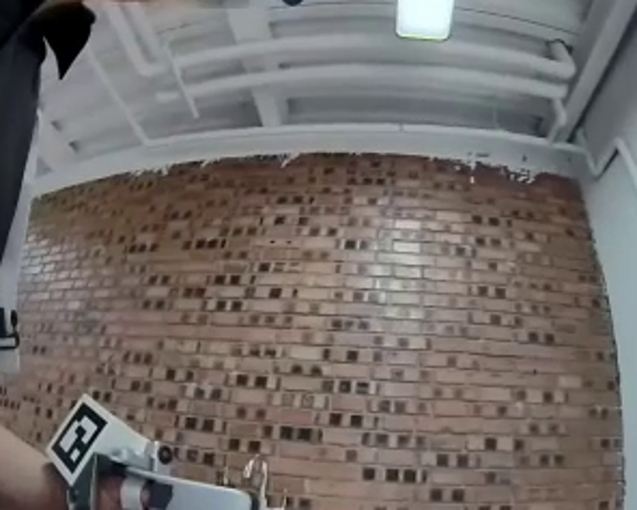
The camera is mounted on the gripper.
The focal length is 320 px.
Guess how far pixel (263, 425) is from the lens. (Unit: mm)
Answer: about 1044 mm
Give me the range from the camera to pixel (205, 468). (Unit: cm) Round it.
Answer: about 100 cm
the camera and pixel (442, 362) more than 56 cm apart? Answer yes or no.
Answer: yes
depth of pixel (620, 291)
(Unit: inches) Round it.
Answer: about 38 in
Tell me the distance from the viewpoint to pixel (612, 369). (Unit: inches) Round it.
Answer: about 35 in
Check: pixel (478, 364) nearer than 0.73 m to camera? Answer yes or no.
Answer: no
